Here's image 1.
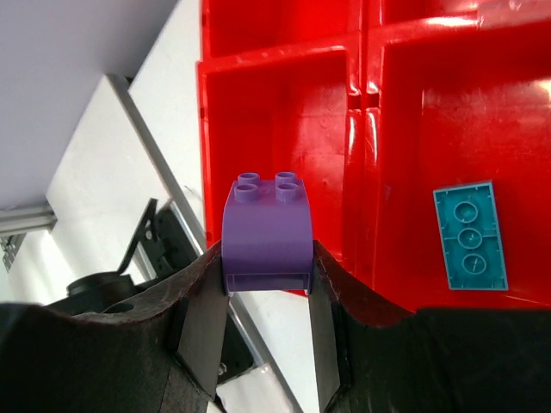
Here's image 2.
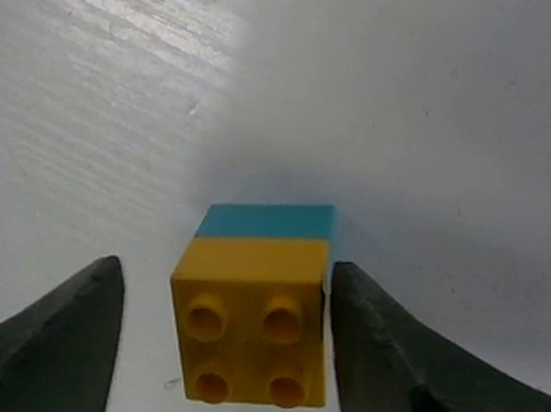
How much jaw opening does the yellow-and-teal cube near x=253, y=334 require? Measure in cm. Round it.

I'd put it at 3 cm.

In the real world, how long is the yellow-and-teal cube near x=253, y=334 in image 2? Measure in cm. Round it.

I'd say 5 cm.

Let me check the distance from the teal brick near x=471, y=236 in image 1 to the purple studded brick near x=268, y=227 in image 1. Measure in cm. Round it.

I'd say 14 cm.

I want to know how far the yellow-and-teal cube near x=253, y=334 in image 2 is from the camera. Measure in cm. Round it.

Around 14 cm.

